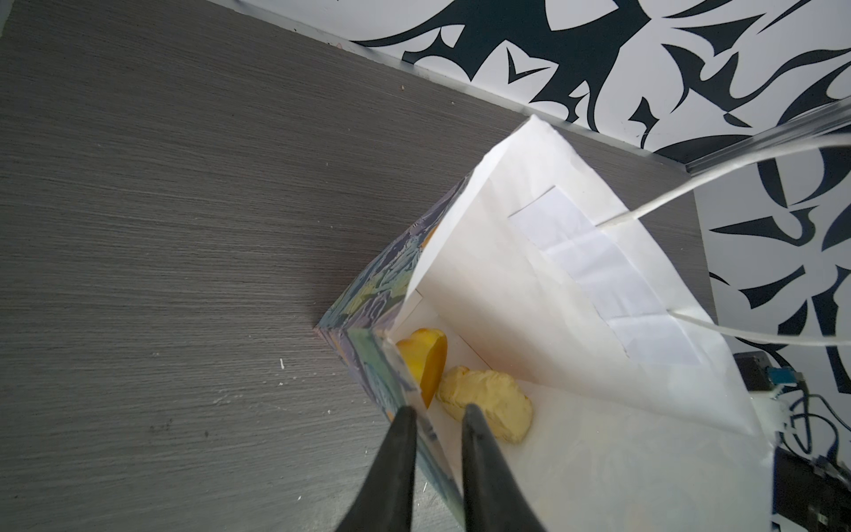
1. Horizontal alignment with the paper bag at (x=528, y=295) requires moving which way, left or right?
Right.
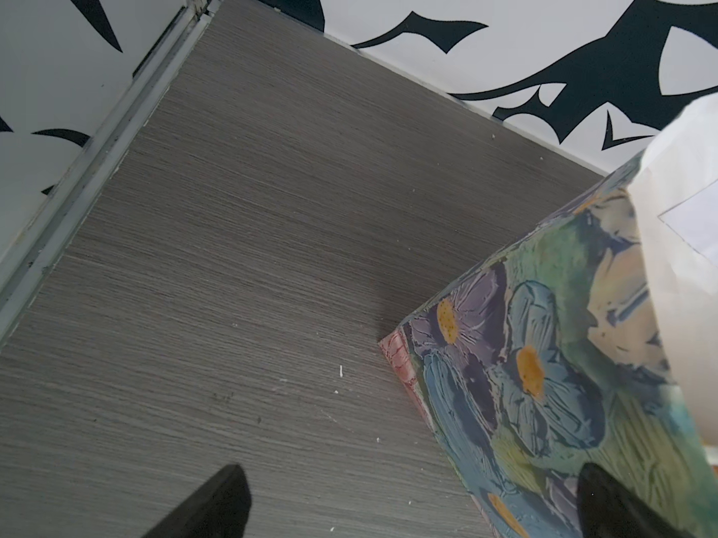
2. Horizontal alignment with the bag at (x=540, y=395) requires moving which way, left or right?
Right.
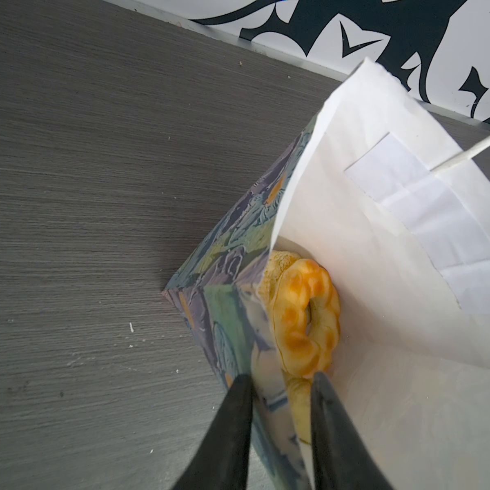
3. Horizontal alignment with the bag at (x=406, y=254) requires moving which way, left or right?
Right.
